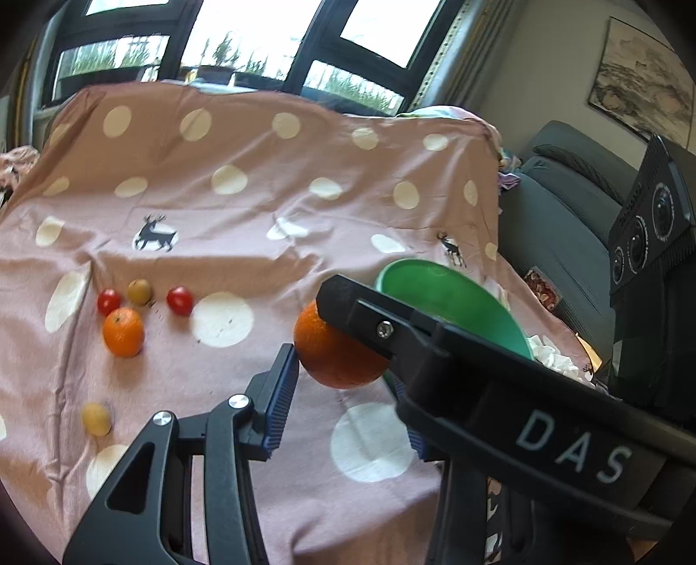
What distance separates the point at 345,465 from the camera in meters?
0.169

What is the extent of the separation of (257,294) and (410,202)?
1.431 feet

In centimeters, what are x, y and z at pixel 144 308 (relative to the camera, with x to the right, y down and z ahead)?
(-20.5, 2.4, 20.9)

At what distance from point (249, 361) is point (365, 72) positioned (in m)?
1.355

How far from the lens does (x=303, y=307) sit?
0.267m

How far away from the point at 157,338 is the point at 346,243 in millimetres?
315

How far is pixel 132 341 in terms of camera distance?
0.157 metres

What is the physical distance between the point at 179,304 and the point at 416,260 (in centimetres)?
26.0

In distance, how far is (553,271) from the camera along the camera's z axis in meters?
0.580

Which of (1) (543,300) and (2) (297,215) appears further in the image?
(1) (543,300)

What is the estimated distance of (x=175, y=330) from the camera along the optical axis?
210mm

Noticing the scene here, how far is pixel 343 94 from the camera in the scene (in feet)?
3.663

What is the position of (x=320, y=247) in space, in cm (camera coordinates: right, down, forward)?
(-4.1, -5.4, 38.4)

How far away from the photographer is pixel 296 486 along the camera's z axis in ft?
0.483

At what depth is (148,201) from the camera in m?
0.325

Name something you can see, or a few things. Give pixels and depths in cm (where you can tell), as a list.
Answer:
- yellowish fruit [97, 418]
- brown fruit [139, 291]: 20.2 cm
- grey sofa [566, 226]: 61.9 cm
- pink dotted cloth [244, 209]: 39.4 cm

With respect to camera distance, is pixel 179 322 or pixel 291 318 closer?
pixel 179 322

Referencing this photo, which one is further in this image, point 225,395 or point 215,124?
point 215,124
